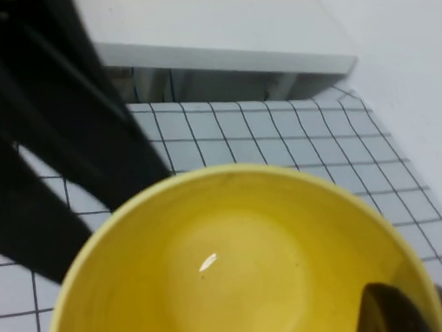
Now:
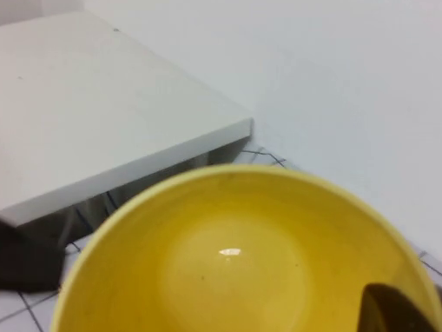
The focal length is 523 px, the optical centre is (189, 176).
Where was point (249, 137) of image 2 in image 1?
[345, 75]
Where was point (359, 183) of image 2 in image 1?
[440, 159]
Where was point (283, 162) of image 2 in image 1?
[370, 112]
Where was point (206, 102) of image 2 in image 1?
[319, 23]
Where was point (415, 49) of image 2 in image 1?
out of view
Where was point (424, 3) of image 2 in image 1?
out of view
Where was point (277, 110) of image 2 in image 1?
[389, 58]
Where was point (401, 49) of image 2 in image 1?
out of view
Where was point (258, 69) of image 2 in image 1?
[390, 8]
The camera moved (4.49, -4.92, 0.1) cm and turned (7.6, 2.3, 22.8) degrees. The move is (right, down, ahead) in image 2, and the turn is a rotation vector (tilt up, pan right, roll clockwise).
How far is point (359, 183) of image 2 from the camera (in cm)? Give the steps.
In image 1: (440, 159)
Lens distortion: small
Corrected for the turn = (440, 159) rotated by (-7.6, -2.3, -22.8) degrees = (401, 137)
Disparity in y = 137 - 183 = -46 px
Pixels from centre = 137 - 176 = -39 px
Depth = (focal length × move down - pixels from centre × move ahead) / disparity = (523 × (-4.92) - (-39) × 0.1) / (-46) = (-2573.16 - (-3.9)) / (-46) = -2569.26 / (-46) = 55.9 cm
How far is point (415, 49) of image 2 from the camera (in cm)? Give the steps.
In image 1: out of view, so can't triangulate
Depth ≈ 45.5 cm
